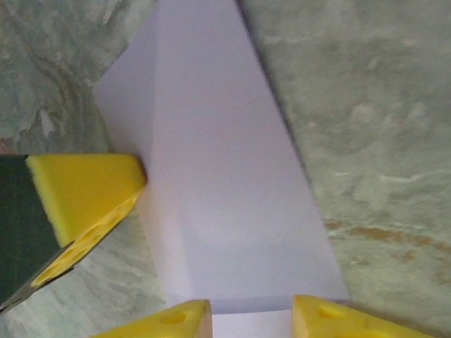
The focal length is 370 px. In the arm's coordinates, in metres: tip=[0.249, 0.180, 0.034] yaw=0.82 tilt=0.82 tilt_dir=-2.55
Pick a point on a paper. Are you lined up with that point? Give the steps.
Paper: pixel (233, 225)
Where the gripper would land if lowered straight down: (301, 283)
Gap right in the picture ≈ -0.027 m
Gap up in the picture ≈ 0.010 m
Picture right, in the arm's axes = (cos(yaw), sin(yaw)) = (cos(0.82), sin(0.82)) = (0.682, 0.731)
Picture up, in the arm's axes = (-sin(yaw), cos(yaw)) = (-0.731, 0.682)
Move = gap right × picture right + gap up × picture up = -0.027 × (0.682, 0.731) + 0.010 × (-0.731, 0.682) = (-0.026, -0.013) m
Target = tip + move = (0.249, 0.180) + (-0.026, -0.013) = (0.223, 0.167) m
Length of the move = √((-0.026)² + (-0.013)²) = 0.029 m
Lined up (within 0.02 m)? 0.029 ≥ 0.02, so no
